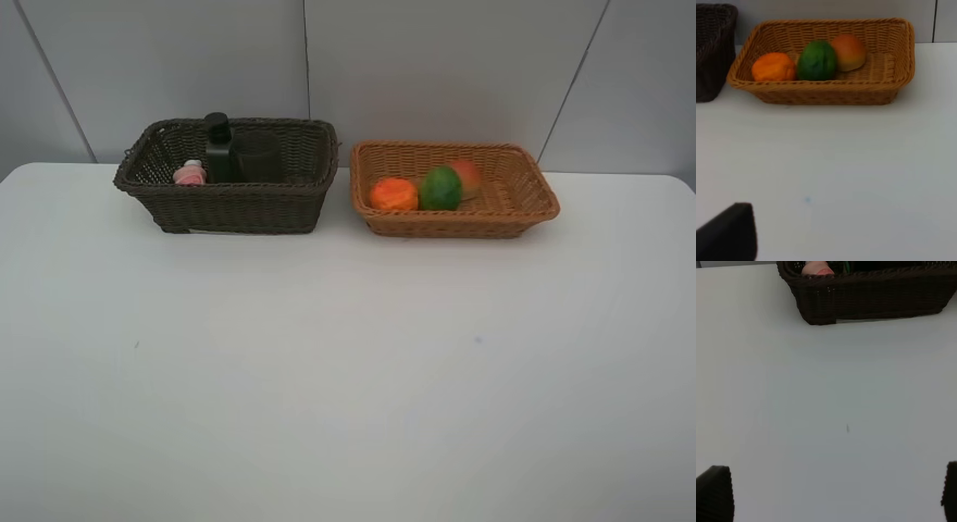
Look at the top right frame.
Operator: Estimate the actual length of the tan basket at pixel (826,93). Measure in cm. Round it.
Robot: 29
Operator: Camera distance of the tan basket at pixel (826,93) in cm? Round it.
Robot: 51
